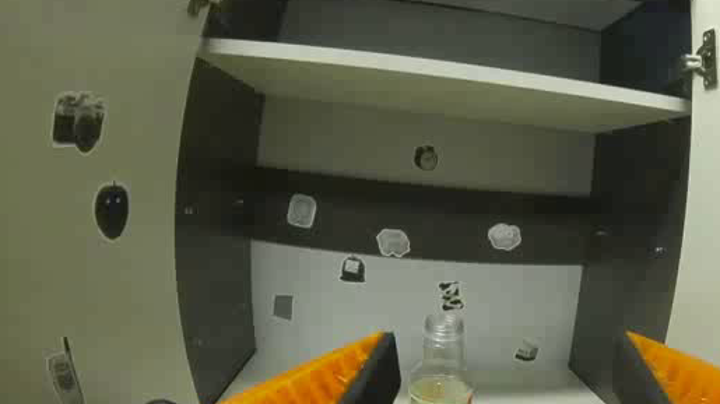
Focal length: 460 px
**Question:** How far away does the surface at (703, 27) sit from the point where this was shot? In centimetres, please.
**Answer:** 29.1

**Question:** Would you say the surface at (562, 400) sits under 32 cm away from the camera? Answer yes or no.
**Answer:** No

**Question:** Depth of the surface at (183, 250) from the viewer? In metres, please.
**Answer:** 0.419

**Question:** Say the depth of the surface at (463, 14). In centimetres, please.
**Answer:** 58.4

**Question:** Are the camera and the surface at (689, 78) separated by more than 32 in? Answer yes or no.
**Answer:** No

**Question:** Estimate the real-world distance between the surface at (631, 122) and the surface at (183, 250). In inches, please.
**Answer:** 20.0

